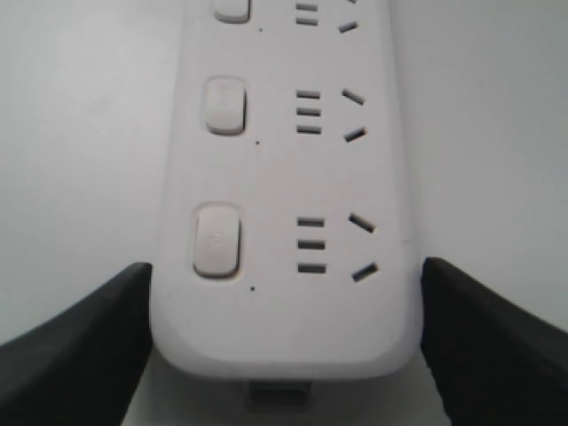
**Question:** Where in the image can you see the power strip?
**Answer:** x=284, y=177

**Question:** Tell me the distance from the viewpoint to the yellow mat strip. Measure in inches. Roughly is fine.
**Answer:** Yellow mat strip not found.

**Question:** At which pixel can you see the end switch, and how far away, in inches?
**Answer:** x=218, y=239, 4 in

